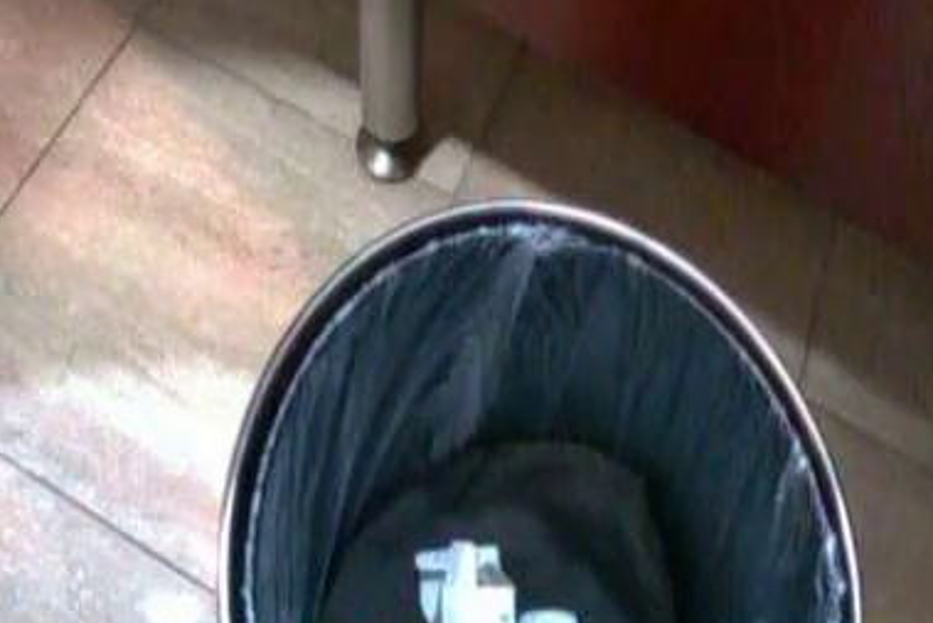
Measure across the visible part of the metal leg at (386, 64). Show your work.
True size: about 4.7 cm
Edges: (358, 64), (419, 64)
Size in the image = 419 - 358 = 61 px
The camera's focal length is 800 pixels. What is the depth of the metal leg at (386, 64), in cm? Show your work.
Depth = focal length * true size / size in the image = 800 * 4.7 / 61 = 61.6 cm
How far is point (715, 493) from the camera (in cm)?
38.4
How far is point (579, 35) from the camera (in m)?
0.471
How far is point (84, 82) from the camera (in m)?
0.681
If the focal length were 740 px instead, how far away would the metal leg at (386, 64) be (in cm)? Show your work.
Depth = focal length * true size / size in the image = 740 * 4.7 / 61 = 57.0 cm
